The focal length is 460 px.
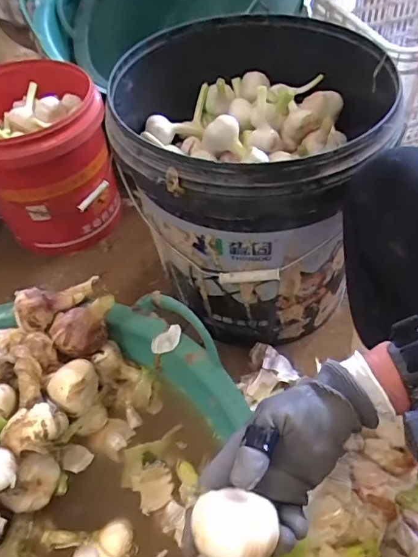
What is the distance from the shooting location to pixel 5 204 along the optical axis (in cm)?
84.3

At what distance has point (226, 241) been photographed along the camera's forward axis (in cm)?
54.6

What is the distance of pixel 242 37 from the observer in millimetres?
697

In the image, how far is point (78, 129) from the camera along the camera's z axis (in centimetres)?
76.0

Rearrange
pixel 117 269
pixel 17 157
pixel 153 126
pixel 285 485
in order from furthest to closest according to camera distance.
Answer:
pixel 117 269 → pixel 17 157 → pixel 153 126 → pixel 285 485

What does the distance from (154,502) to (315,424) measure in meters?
0.275

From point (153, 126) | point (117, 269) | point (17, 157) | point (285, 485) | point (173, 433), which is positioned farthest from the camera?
point (117, 269)

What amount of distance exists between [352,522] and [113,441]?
28.7 centimetres

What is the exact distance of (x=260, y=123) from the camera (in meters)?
0.640

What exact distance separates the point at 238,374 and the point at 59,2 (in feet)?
3.103

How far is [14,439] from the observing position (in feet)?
1.546

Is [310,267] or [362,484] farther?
[310,267]

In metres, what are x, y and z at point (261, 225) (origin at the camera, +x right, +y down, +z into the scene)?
(0.060, -0.058, 0.512)

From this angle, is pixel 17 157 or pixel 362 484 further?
pixel 17 157

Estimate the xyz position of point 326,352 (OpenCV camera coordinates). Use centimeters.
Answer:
(19.2, 12.3, 73.2)

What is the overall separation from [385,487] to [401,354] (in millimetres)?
174

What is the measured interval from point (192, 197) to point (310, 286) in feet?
0.799

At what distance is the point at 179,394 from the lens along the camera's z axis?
23.10 inches

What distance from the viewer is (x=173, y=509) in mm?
496

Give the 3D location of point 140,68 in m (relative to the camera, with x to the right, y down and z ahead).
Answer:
(-0.096, -0.299, 0.682)

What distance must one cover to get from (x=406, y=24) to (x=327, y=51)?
2.745 ft

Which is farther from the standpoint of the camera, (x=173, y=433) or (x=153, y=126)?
(x=153, y=126)

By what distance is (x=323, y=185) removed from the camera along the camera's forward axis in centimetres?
46.9
